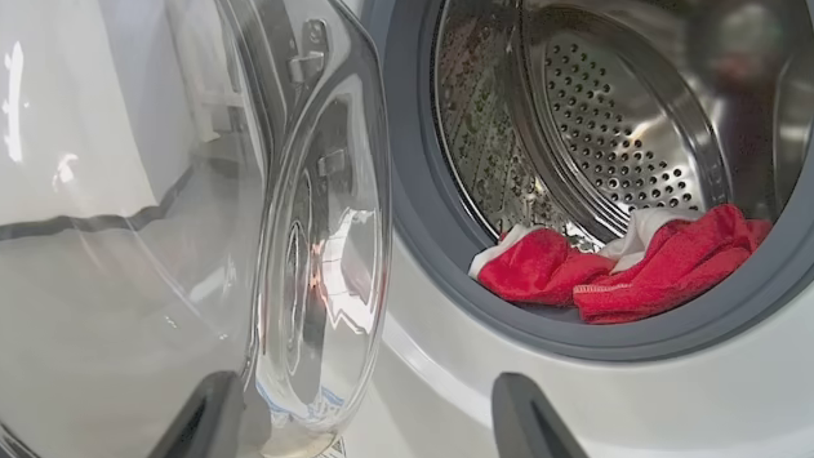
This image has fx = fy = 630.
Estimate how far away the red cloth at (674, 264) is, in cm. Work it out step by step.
Real span ≈ 12.3 cm
Edges: (589, 322), (743, 219)
Span in pixels = √((743 − 589)² + (322 − 219)²) = 185 px
Depth = focal length × real span / span in pixels = 630 × 12.3 / 185 = 41.9 cm
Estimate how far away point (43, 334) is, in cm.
22.2
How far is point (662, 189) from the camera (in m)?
0.689
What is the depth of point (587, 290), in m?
0.438
